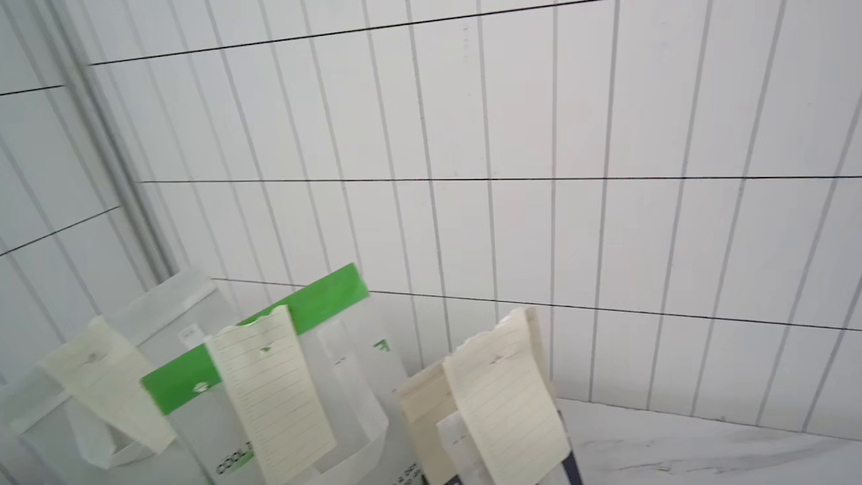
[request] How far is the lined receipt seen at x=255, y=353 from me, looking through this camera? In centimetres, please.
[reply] 37.3
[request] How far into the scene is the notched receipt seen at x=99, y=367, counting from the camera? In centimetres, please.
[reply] 43.0
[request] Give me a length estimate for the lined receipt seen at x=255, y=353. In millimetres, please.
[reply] 128
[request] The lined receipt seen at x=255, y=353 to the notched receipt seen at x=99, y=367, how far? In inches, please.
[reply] 7.5
